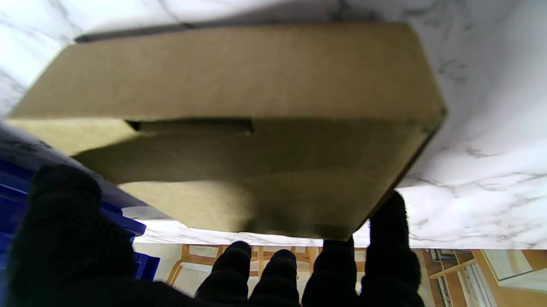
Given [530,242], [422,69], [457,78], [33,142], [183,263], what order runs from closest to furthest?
1. [422,69]
2. [457,78]
3. [33,142]
4. [530,242]
5. [183,263]

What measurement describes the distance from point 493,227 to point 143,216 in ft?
1.108

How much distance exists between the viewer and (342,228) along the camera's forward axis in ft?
0.345

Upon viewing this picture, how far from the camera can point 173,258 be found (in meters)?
0.650

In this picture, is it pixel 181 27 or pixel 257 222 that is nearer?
pixel 181 27

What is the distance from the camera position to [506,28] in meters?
0.060

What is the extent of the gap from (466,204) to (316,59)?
17.0 centimetres

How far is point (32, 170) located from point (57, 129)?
171mm

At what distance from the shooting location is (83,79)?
62mm

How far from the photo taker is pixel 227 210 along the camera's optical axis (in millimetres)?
103

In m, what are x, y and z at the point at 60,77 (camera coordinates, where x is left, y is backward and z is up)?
(0.058, -0.064, 0.024)

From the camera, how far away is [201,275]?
0.613 meters

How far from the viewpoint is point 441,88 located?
0.078 m

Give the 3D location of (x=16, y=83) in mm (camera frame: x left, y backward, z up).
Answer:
(105, -95, 33)

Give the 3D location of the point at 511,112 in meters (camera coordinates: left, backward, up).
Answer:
(-0.090, -0.085, 0.019)

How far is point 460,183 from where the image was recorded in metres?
0.133

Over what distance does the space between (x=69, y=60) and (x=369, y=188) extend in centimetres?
9.5

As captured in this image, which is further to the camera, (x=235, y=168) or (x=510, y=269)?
(x=510, y=269)

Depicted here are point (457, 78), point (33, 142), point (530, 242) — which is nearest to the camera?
point (457, 78)

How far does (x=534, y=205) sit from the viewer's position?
0.150m

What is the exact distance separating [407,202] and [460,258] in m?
0.491

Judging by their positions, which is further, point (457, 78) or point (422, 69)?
point (457, 78)
